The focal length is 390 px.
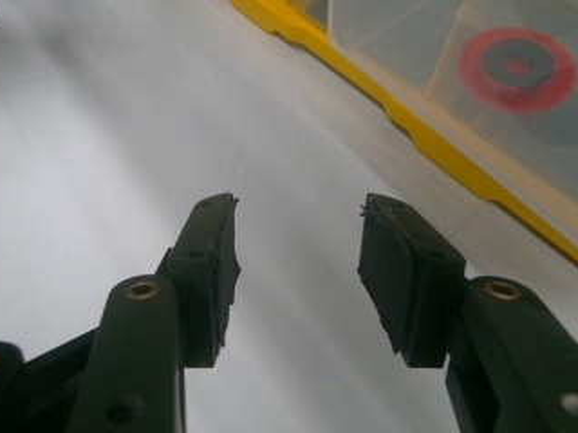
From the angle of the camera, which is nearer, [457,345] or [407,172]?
[457,345]

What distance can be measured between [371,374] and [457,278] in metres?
0.134

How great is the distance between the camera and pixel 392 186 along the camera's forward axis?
237 mm

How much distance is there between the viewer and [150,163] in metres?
0.247

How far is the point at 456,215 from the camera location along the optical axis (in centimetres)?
22.8

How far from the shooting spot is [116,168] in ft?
0.804

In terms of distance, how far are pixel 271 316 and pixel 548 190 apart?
6.03 inches

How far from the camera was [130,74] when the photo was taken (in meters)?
0.281

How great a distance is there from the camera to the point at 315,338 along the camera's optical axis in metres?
0.200

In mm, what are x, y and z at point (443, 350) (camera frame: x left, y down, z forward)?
(-31, 27, 81)

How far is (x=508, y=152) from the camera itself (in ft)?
0.670

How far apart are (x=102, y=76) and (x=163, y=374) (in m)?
0.287

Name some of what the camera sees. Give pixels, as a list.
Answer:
- red ring (517, 69)

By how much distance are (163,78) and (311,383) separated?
22.5 cm

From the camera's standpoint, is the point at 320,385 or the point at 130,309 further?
the point at 320,385

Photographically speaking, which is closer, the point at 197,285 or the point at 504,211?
the point at 197,285

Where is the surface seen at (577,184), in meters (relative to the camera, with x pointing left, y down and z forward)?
(-0.136, -0.015, 0.191)

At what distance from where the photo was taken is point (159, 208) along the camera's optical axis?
233 millimetres
